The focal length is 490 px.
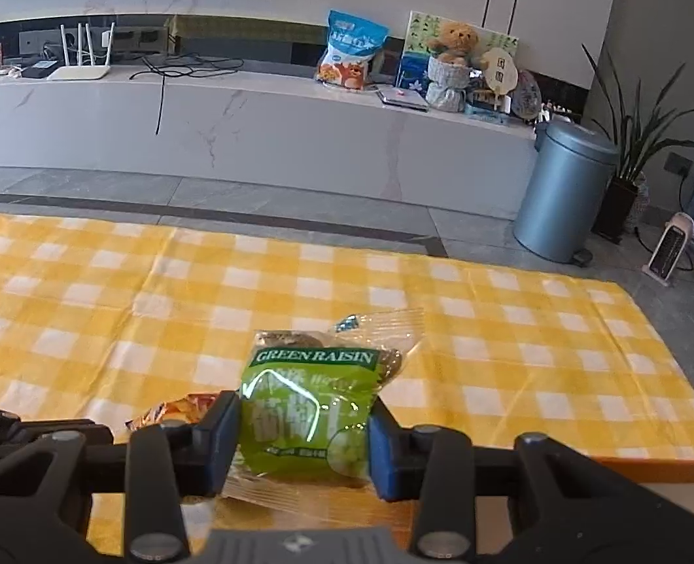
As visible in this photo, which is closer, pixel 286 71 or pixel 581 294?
pixel 581 294

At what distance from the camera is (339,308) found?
40.7cm

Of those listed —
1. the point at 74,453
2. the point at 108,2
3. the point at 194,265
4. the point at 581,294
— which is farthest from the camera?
the point at 108,2

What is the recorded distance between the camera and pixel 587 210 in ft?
4.498

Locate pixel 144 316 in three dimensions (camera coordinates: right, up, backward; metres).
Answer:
(-0.156, -0.026, -0.355)

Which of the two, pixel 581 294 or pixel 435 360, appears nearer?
pixel 435 360

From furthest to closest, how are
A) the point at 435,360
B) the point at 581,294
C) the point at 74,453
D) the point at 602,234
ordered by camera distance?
the point at 602,234, the point at 581,294, the point at 435,360, the point at 74,453

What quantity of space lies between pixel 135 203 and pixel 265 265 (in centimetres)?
102.3

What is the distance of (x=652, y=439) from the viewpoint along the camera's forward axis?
33.7 cm

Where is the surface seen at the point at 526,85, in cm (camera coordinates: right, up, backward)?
(64.3, 68.6, -154.8)

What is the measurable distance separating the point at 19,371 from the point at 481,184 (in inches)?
57.80

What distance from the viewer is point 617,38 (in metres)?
1.481

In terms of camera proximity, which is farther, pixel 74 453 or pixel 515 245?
pixel 515 245

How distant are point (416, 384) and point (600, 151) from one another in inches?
48.44

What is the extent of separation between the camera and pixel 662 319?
1.310 meters

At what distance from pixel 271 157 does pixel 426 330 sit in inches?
45.89

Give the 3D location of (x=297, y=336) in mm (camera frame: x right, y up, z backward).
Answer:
(-15, -17, -151)

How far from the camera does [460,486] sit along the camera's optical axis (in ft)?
0.237

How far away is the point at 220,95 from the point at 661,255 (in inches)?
60.79

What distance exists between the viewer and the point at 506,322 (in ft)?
1.419

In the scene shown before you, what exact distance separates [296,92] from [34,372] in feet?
4.142

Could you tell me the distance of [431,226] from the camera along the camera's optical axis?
4.880ft

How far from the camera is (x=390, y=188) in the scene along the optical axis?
1533mm
